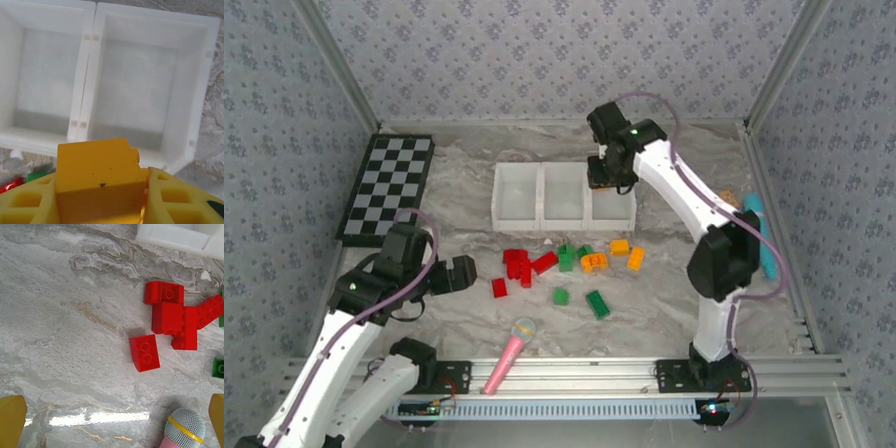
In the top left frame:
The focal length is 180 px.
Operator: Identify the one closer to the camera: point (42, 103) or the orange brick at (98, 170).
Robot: The orange brick at (98, 170)
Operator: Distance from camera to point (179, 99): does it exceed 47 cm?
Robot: No
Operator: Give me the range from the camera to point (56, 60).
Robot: 25.7 cm
